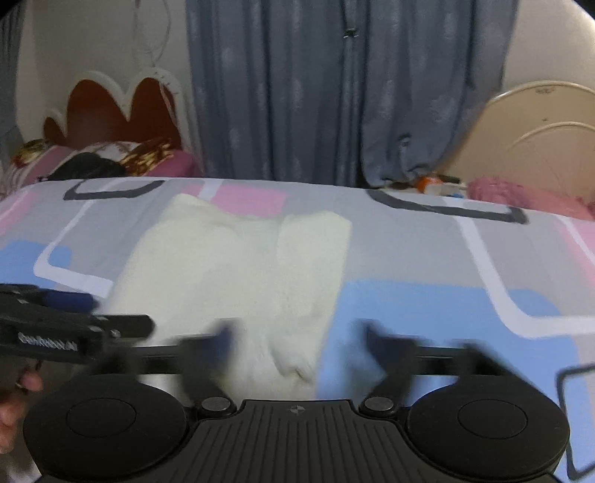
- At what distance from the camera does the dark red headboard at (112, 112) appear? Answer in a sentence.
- I'd say 108.2 centimeters.
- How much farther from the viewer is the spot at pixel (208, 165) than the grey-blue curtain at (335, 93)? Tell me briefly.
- By about 24.8 centimeters.
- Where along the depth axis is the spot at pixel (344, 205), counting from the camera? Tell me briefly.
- Roughly 29.3 centimeters from the viewpoint.
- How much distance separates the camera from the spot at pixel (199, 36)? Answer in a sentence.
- It's about 79.8 centimeters away.
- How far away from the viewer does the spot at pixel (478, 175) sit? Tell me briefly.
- Close to 101.8 centimeters.
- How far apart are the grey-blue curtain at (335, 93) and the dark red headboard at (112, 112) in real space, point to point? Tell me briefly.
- Best guess: 117.7 centimeters.
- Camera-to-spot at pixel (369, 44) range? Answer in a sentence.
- The camera is 75.3 centimeters from the spot at pixel (369, 44).
